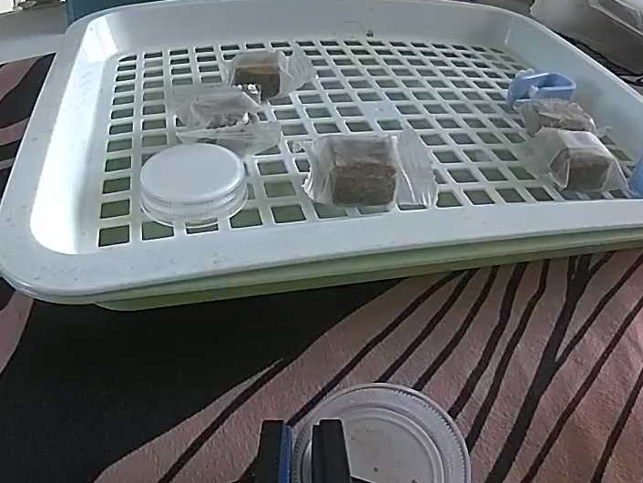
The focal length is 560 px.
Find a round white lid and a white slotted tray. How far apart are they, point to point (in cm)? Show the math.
Round white lid: pixel (199, 180), depth ≈ 19.3 cm
White slotted tray: pixel (395, 61), depth ≈ 31.6 cm
Gap across the image ≈ 13.8 cm
Depth gap = 31.6 - 19.3 = 12.3 cm
Straight-line distance = √(gap across the image² + depth gap²) = √(13.8² + 12.3²) = 18.5 cm
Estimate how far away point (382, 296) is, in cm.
19.0
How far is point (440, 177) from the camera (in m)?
0.224
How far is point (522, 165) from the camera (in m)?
0.237
